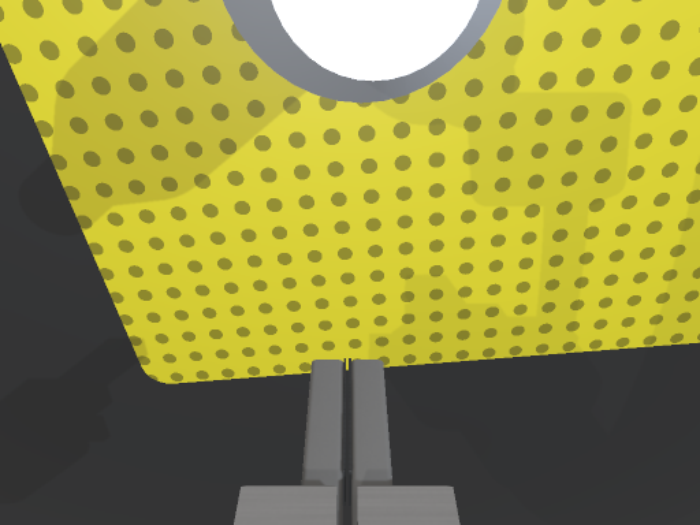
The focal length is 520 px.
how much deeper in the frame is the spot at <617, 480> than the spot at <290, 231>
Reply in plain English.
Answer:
Close to 5 in.
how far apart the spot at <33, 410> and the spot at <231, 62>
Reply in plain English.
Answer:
roughly 10 in
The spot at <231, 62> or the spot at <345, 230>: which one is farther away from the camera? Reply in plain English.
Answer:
The spot at <345, 230> is the farther one.
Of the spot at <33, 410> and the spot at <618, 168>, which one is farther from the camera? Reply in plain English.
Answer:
The spot at <33, 410>, it's more distant.
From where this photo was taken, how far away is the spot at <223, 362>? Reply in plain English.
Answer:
Its depth is about 12 in.
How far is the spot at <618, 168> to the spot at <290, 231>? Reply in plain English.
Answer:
I'd say 6 in.
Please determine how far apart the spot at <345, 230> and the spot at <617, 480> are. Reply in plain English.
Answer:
They're about 11 in apart.
